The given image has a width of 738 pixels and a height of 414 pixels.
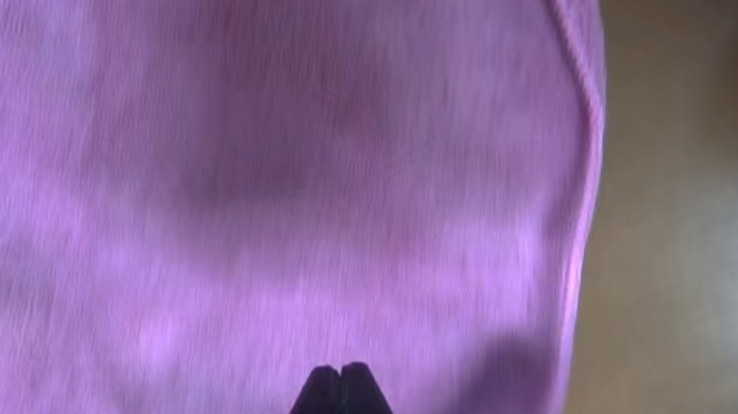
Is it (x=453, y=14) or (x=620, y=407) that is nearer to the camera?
(x=453, y=14)

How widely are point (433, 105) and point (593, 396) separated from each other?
0.11m

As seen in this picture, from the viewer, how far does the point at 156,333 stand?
0.446ft

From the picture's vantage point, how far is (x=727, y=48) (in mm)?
171

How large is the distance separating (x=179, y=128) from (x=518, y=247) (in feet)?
0.35

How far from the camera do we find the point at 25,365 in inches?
5.12

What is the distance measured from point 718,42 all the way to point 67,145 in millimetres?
201

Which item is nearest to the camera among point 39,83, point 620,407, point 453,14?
point 39,83

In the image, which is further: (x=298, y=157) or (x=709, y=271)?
(x=709, y=271)

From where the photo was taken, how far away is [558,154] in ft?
0.53

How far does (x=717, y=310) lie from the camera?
0.18 meters

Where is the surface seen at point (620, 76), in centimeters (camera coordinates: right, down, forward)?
(7.8, -4.1, 16.3)

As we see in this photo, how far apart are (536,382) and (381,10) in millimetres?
127

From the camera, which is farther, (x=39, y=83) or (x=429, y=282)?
(x=429, y=282)

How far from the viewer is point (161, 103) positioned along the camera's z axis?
13.2 centimetres

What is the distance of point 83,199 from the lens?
0.13 m

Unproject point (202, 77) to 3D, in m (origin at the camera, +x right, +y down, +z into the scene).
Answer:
(-0.046, -0.035, 0.134)

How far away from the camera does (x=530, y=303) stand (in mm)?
165

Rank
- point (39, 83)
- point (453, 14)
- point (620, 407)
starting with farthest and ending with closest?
point (620, 407), point (453, 14), point (39, 83)

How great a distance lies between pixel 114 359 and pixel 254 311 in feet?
0.14

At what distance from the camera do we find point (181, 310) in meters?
0.14

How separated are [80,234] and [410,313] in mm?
97

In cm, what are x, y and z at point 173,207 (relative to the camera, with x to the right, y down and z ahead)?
(-5.5, 0.0, 13.6)
